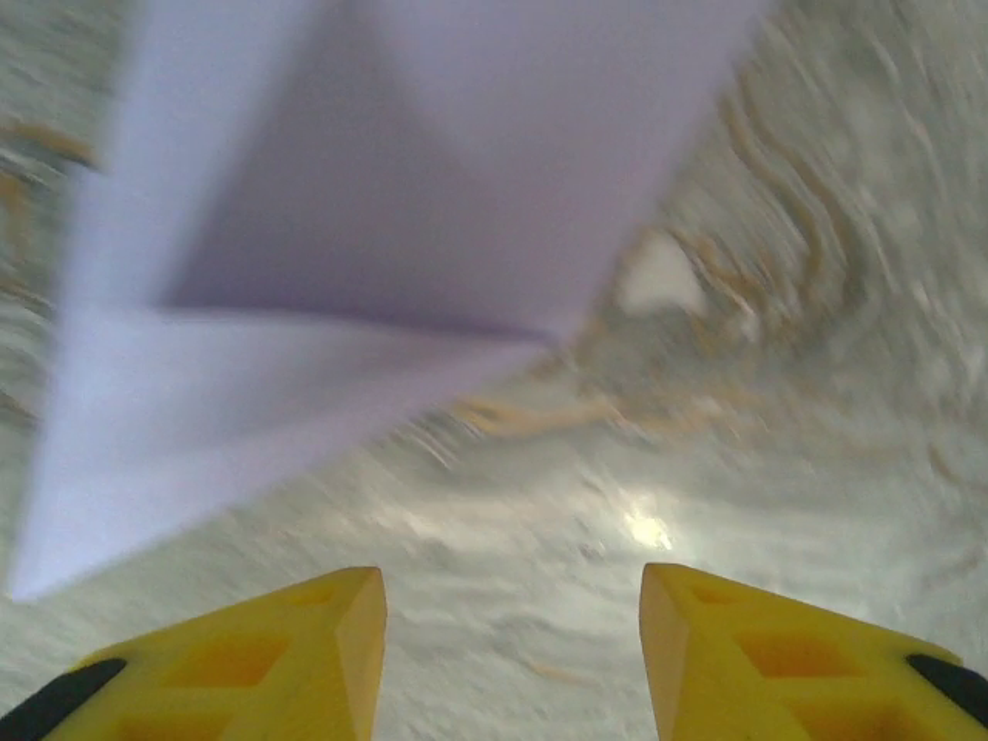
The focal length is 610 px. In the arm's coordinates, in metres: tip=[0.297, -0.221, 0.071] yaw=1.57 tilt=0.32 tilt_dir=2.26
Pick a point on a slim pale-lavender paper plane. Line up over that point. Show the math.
Slim pale-lavender paper plane: at (358, 204)
Going straight down, the gripper lands at: (453, 463)
Offset right in the image ≈ -0.018 m
Offset up in the image ≈ 0.060 m
Image right, in the arm's axes = (cos(yaw), sin(yaw)) = (cos(1.57), sin(1.57)) = (0.001, 1.000)
Image up, in the arm's axes = (-sin(yaw), cos(yaw)) = (-1.000, 0.001)
Move = offset right × image right + offset up × image up = -0.018 × (0.001, 1.000) + 0.060 × (-1.000, 0.001) = (-0.060, -0.018) m
New position = tip + move = (0.297, -0.221) + (-0.060, -0.018) = (0.237, -0.239) m
Length of the move = √((-0.060)² + (-0.018)²) = 0.063 m
Lined up before the move (within 0.02 m)? 0.063 ≥ 0.02, so no
